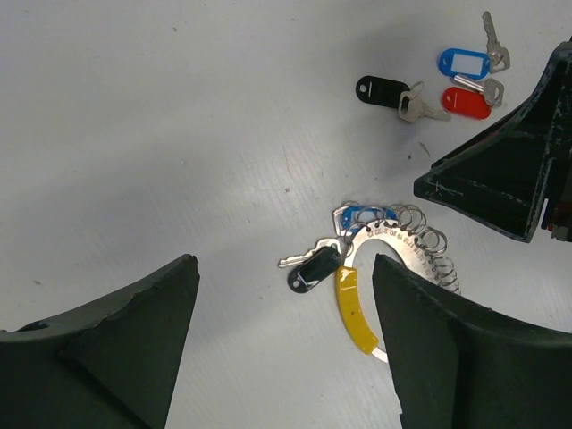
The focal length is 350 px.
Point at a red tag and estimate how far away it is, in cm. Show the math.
Location: (461, 102)
Opposite edges: (463, 114), (470, 91)
Size in pixels = sqrt((470 - 463)^2 + (114 - 91)^2) = 24 px
Real size ≈ 2.2 cm
Depth = focal length * real size / size in pixels = 350 * 2.2 / 24 = 32.1 cm
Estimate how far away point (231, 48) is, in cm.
26.5
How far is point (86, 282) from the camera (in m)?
0.256
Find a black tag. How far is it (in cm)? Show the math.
Location: (378, 91)
Opposite edges: (356, 87), (400, 95)
Size in pixels = sqrt((400 - 356)^2 + (95 - 87)^2) = 45 px
Real size ≈ 3.8 cm
Depth = focal length * real size / size in pixels = 350 * 3.8 / 45 = 29.6 cm
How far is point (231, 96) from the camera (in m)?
0.267
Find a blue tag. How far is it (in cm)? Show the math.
Location: (448, 57)
Opposite edges: (462, 73), (465, 50)
Size in pixels = sqrt((465 - 462)^2 + (73 - 50)^2) = 23 px
Real size ≈ 1.9 cm
Depth = focal length * real size / size in pixels = 350 * 1.9 / 23 = 28.9 cm
